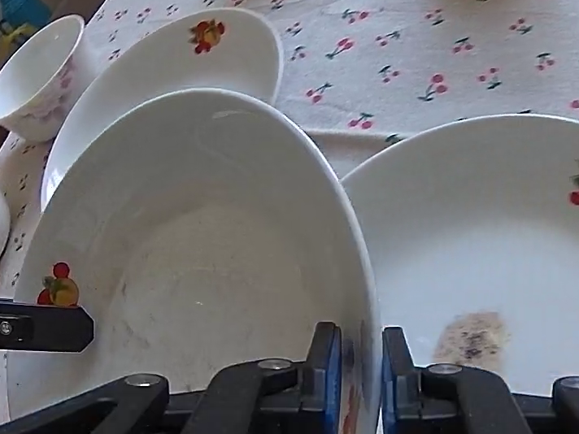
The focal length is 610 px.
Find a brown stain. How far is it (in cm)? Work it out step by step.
Location: (474, 340)
Edge pixels: (440, 333), (506, 343)
Size in the image = sqrt((506 - 440)^2 + (343 - 333)^2) = 67 px
Physical size: about 2.7 cm
Distance from the camera = focal length * physical size / size in the image = 610 * 2.7 / 67 = 24.6 cm
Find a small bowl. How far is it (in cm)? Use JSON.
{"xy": [54, 90], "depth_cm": 39.7}
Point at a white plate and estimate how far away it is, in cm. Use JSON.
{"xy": [216, 46], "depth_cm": 38.7}
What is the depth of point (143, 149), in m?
0.190
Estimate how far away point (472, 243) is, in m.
0.258
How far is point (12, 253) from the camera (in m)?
0.394
